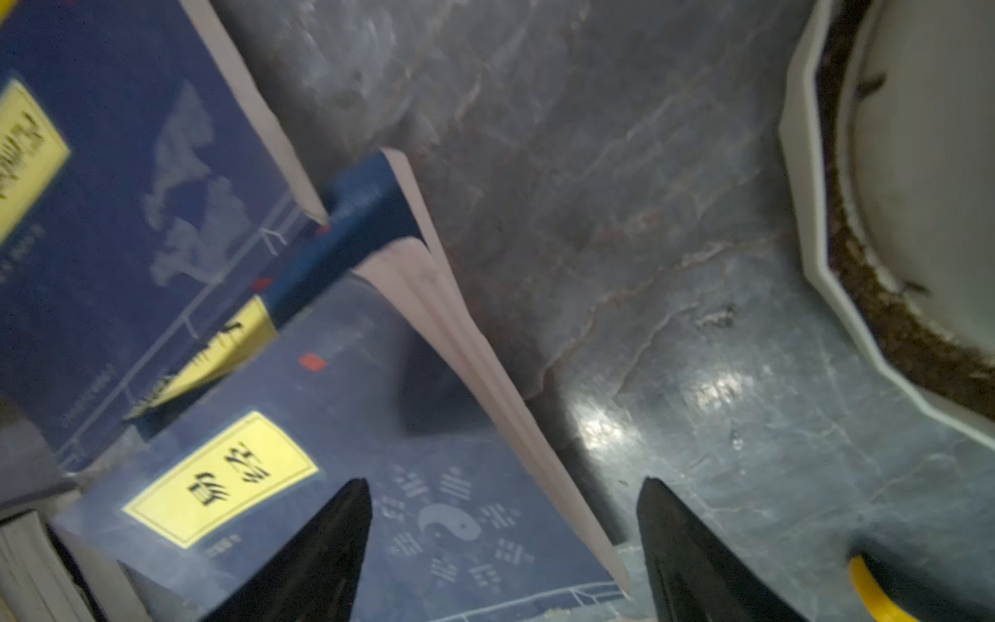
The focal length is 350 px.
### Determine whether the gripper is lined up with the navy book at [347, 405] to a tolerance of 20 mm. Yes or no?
no

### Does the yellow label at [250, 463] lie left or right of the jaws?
left

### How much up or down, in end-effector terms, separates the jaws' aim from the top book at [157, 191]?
up by 64 mm

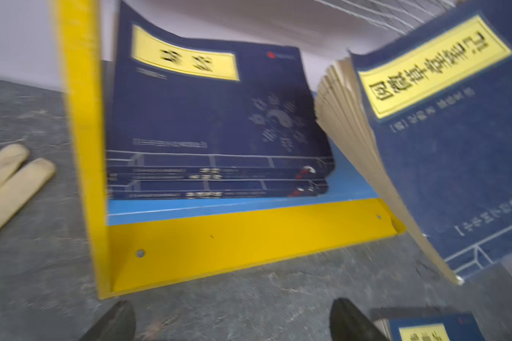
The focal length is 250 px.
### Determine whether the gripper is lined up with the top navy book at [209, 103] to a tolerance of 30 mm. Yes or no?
no

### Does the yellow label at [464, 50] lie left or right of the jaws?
right

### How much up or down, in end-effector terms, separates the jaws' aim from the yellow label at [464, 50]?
up by 82 mm

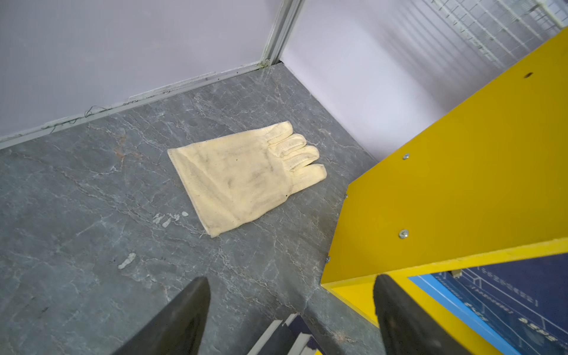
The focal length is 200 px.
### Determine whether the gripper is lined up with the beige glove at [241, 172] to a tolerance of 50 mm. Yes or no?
no

